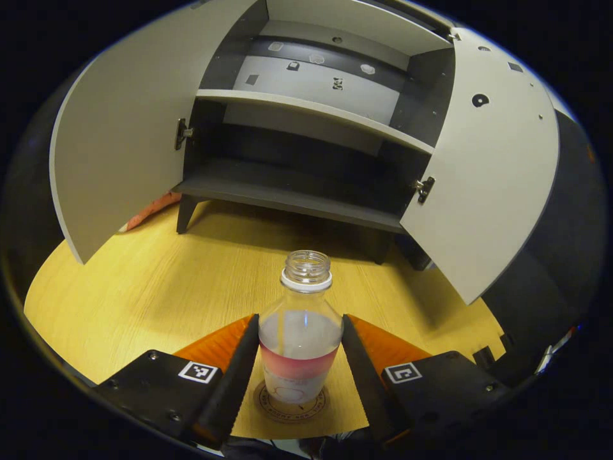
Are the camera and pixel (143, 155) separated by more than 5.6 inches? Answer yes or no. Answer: Yes
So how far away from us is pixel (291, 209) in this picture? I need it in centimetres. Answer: About 36.5 centimetres
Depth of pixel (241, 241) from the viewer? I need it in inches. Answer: About 16.9 inches
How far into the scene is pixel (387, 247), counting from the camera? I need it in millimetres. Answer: About 446 millimetres
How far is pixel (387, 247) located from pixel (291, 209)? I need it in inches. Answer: About 9.6 inches
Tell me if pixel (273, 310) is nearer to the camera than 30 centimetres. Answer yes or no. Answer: Yes
